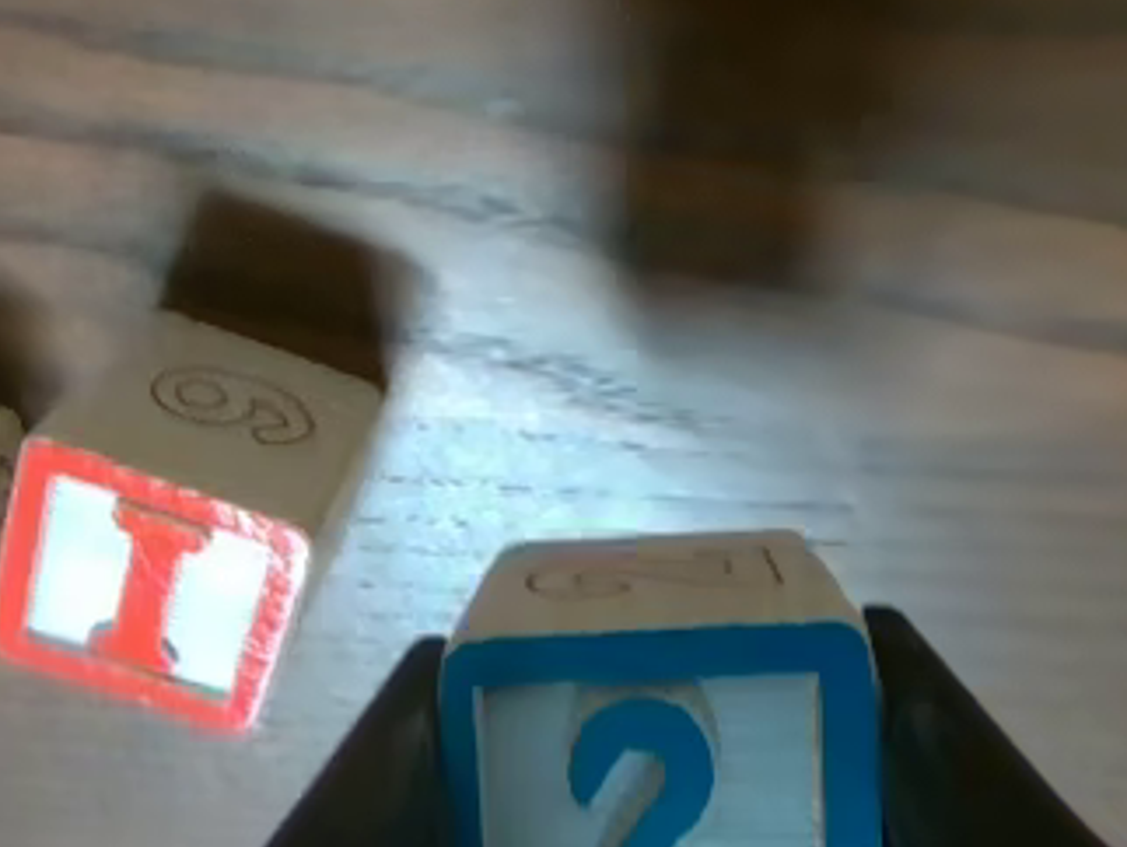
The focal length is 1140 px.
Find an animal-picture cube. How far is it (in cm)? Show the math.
Position in the image: (190, 467)
Endpoints: (108, 692), (237, 336)
Span in pixels = √((237 - 108)² + (692 - 336)²) = 379 px
True span ≈ 4.1 cm
Depth = focal length · true span / span in pixels = 1140 · 4.1 / 379 = 12.3 cm
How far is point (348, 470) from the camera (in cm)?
12.3
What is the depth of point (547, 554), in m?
0.099
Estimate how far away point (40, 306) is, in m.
0.137
